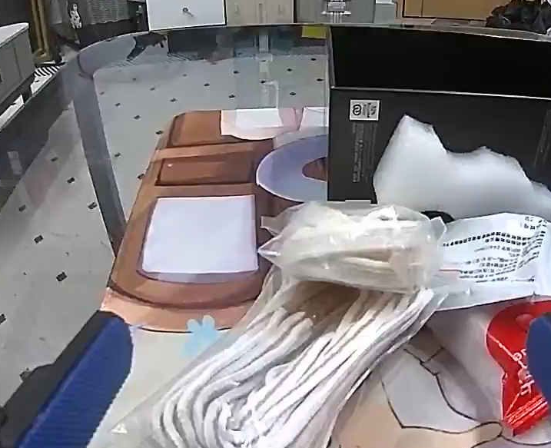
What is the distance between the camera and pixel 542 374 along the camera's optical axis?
9.3 centimetres

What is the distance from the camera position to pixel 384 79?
30.2 cm

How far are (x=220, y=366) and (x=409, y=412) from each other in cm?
6.8

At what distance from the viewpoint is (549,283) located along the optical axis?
13.9 centimetres

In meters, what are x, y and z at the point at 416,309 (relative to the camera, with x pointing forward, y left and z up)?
(0.155, -0.048, -0.030)

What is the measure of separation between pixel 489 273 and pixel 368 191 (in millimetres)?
77

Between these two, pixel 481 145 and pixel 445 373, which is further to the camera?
pixel 481 145

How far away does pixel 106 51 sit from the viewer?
1.838ft

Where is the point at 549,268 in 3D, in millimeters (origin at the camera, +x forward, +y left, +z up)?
(148, -97, -18)

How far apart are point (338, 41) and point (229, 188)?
4.75 inches

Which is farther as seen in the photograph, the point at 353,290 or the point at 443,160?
the point at 443,160

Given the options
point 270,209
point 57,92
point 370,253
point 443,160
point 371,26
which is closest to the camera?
point 370,253

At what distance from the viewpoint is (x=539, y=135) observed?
0.199m

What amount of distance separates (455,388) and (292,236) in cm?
8.3

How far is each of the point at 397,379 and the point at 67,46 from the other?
7.889 ft

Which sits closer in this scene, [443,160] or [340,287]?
[340,287]

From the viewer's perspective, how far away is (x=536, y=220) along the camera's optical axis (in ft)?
0.593

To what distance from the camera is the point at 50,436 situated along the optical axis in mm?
71

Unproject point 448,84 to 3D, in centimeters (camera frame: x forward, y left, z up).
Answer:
(29.9, -11.8, 9.6)

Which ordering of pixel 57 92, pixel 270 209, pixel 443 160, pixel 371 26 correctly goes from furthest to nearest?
pixel 57 92
pixel 371 26
pixel 270 209
pixel 443 160

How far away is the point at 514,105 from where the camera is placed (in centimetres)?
19.2

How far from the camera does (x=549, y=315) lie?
0.319 ft

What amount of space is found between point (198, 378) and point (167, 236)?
112mm
